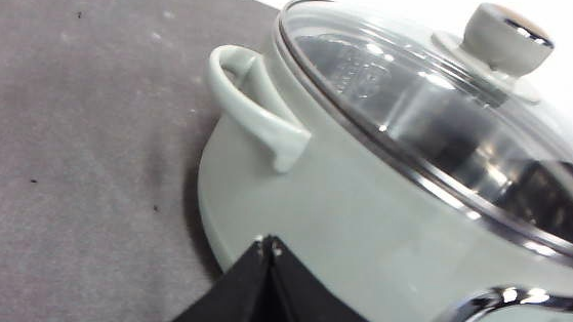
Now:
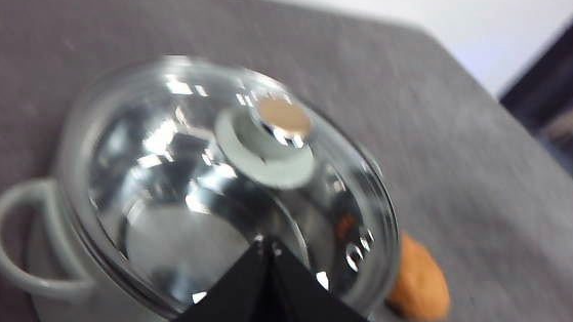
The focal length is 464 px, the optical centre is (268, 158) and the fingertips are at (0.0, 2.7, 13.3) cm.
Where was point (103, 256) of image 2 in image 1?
[326, 96]
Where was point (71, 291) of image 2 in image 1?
[286, 137]
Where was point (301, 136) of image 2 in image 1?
[545, 39]
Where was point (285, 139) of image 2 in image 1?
[527, 37]
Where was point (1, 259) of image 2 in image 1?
[226, 86]
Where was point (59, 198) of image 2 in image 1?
[275, 57]
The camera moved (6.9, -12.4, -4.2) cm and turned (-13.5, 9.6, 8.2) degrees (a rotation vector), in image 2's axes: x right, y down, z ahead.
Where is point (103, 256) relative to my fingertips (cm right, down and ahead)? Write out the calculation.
In image 1: (326, 96)
Lens distortion: small
With the camera's turn undone = (326, 96) rotated by (13.5, -9.6, -8.2) degrees = (231, -23)
Disparity in y = -23 - 256 = -279 px
Pixels from centre = -23 - 158 = -181 px
Depth = (focal length · move down - pixels from centre · move ahead) / disparity = (464 · (-12.4) - (-181) · (-4.2)) / (-279) = (-5753.6 - 760.2) / (-279) = -6513.8 / (-279) = 23.3 cm
Right of the camera = (x - centre x) · depth / focal length = (103 - 268) · 23.3 / 464 = -8.3 cm
Down from the camera = (y - centre y) · depth / focal length = (256 - 158) · 23.3 / 464 = 4.9 cm
Offset = (right, down, depth) - fingertips = (-8.3, 4.9, 23.3) - (0.0, 2.7, 13.3) = (-8.3, 2.2, 10.0) cm
Between the fingers? no
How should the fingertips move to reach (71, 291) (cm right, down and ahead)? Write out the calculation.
In image 1: (286, 137)
Lens distortion: small
With the camera's turn undone = (286, 137) rotated by (13.5, -9.6, -8.2) degrees = (195, 27)
Disparity in y = 27 - 291 = -264 px
Pixels from centre = 27 - 158 = -131 px
Depth = (focal length · move down - pixels from centre · move ahead) / disparity = (464 · (-12.4) - (-131) · (-4.2)) / (-264) = (-5753.6 - 550.2) / (-264) = -6303.8 / (-264) = 23.9 cm
Right of the camera = (x - centre x) · depth / focal length = (71 - 268) · 23.9 / 464 = -10.1 cm
Down from the camera = (y - centre y) · depth / focal length = (291 - 158) · 23.9 / 464 = 6.9 cm
Offset = (right, down, depth) - fingertips = (-10.1, 6.9, 23.9) - (0.0, 2.7, 13.3) = (-10.1, 4.2, 10.6) cm
Between the fingers? no
